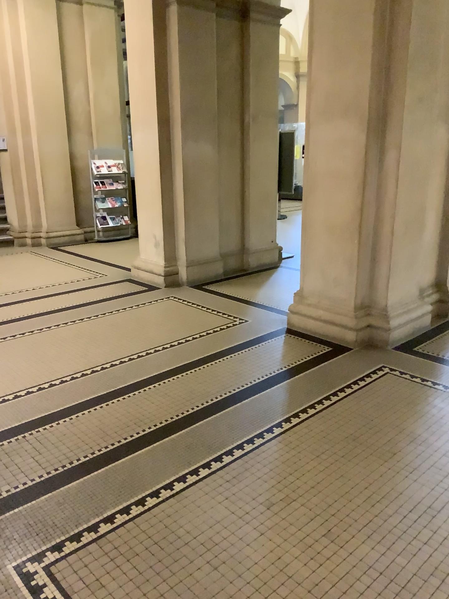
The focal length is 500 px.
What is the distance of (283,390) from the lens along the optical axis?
3.32 m

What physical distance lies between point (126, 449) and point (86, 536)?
25.0 inches

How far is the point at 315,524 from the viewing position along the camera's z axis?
6.92 ft

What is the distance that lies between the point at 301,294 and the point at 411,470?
219 cm

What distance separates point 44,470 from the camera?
2475 millimetres

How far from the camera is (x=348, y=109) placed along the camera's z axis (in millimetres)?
3777

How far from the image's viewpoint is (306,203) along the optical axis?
4.23 metres

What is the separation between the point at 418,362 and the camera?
12.3 feet

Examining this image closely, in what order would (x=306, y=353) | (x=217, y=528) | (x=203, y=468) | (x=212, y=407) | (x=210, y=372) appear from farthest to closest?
(x=306, y=353)
(x=210, y=372)
(x=212, y=407)
(x=203, y=468)
(x=217, y=528)

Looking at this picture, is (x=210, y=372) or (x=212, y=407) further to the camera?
(x=210, y=372)

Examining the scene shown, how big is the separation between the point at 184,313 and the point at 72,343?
1164mm

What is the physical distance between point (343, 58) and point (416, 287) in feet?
6.37

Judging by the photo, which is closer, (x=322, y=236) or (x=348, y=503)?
(x=348, y=503)

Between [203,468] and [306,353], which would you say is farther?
[306,353]

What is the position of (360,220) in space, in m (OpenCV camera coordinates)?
(1.10, -0.58, 3.98)

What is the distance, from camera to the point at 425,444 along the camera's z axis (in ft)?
8.71

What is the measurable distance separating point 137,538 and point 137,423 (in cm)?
94

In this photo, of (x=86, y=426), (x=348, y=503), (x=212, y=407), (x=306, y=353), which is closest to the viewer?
(x=348, y=503)

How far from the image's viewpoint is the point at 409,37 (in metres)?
3.69

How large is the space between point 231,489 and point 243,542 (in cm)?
35

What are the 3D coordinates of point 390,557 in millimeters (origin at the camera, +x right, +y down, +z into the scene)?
(652, 1029, 1939)

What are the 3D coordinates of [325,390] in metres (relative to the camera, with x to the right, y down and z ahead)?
(0.67, 0.65, 3.30)

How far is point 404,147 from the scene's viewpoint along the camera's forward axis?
3.88m
